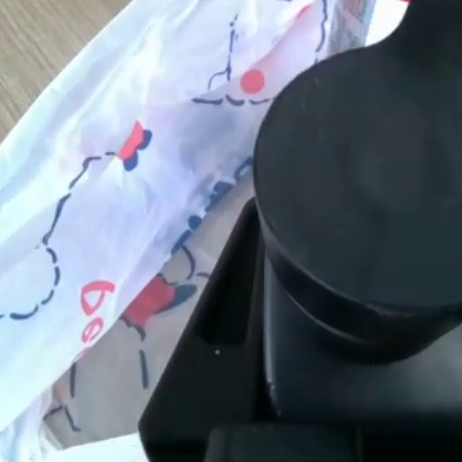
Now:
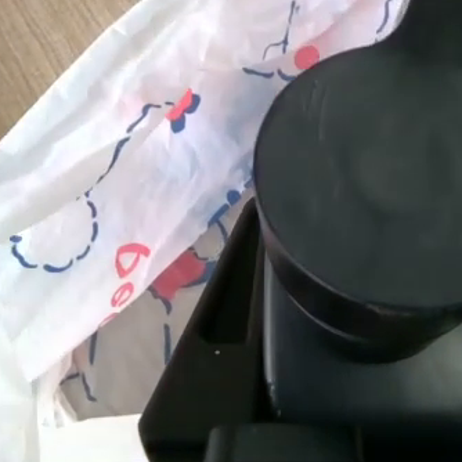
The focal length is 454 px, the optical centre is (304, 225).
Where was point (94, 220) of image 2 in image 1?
[55, 265]
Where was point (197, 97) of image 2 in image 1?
[148, 132]
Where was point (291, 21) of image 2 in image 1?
[232, 50]
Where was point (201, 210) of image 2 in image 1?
[163, 239]
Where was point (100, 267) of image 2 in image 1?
[66, 308]
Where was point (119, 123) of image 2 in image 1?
[62, 179]
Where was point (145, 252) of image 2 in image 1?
[110, 287]
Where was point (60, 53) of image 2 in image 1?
[16, 98]
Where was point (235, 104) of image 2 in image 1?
[188, 133]
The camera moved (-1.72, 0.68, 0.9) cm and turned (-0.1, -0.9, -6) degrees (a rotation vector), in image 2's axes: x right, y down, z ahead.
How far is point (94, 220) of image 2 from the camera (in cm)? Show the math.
In image 1: (55, 265)
Lens distortion: small
With the camera's turn undone = (55, 265) rotated by (0.1, 0.9, 6) degrees = (61, 238)
Shift in x = 61 − 94 = -33 px
Pixels from centre = 61 − 304 = -243 px
Depth = (focal length × move right − pixels from centre × move ahead) ÷ shift = (454 × (-1.72) − (-243) × 0.9) ÷ (-33) = (-780.88 − (-218.7)) ÷ (-33) = -562.18 ÷ (-33) = 17.0 cm
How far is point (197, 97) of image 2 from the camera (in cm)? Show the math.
In image 1: (148, 132)
Lens distortion: small
With the camera's turn undone = (148, 132) rotated by (0.1, 0.9, 6) degrees = (166, 116)
Shift in x = 166 − 197 = -31 px
Pixels from centre = 166 − 304 = -138 px
Depth = (focal length × move right − pixels from centre × move ahead) ÷ shift = (454 × (-1.72) − (-138) × 0.9) ÷ (-31) = (-780.88 − (-124.2)) ÷ (-31) = -656.68 ÷ (-31) = 21.2 cm
